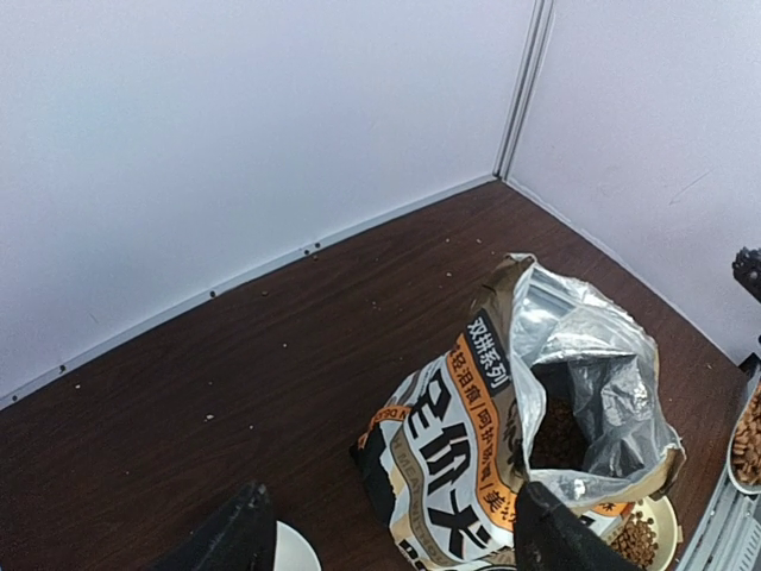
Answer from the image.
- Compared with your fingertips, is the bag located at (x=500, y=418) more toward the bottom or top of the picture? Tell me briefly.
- The bag located at (x=500, y=418) is closer to the top edge than the fingertips.
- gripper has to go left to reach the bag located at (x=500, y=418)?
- Nope.
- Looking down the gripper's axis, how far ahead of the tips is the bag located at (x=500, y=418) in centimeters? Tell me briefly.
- The bag located at (x=500, y=418): 8.7 cm.
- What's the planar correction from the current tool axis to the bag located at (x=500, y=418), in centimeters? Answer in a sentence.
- Move the gripper 5.3 cm to the right and 4.7 cm down.
